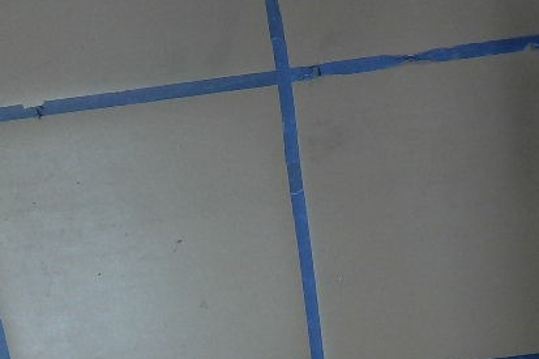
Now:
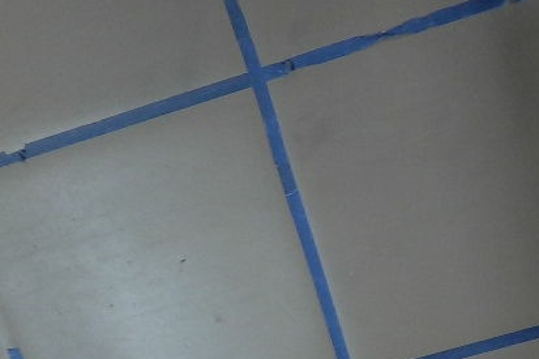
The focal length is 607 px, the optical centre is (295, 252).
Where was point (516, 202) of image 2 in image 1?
[505, 237]
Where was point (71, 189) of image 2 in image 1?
[81, 153]
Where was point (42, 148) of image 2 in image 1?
[60, 107]
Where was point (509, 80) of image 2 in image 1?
[517, 121]
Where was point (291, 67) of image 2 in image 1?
[318, 72]
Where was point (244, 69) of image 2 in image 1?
[273, 67]
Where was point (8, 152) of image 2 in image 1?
[25, 106]
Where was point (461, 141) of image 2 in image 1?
[464, 171]
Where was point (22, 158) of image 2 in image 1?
[39, 115]
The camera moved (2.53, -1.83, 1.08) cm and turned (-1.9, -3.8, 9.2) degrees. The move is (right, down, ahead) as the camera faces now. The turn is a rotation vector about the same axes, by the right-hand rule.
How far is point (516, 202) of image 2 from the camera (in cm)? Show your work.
Match in image 1: (505, 237)
Lens distortion: small
Without the rotation = (505, 237) rotated by (1.9, 3.8, -9.2) degrees = (545, 179)
Parallax in x = 545 - 516 = 29 px
Pixels from centre = 545 - 295 = 250 px
Depth = (focal length * move right - pixels from centre * move ahead) / parallax = (607 * 2.53 - 250 * 1.08) / 29 = (1535.71 - 270) / 29 = 1265.71 / 29 = 43.6 cm
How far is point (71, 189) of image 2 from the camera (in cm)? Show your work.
Match in image 1: (81, 153)
Lens distortion: small
Without the rotation = (81, 153) rotated by (1.9, 3.8, -9.2) degrees = (110, 166)
Parallax in x = 110 - 71 = 39 px
Pixels from centre = 110 - 295 = -185 px
Depth = (focal length * move right - pixels from centre * move ahead) / parallax = (607 * 2.53 - (-185) * 1.08) / 39 = (1535.71 - (-199.8)) / 39 = 1735.51 / 39 = 44.5 cm
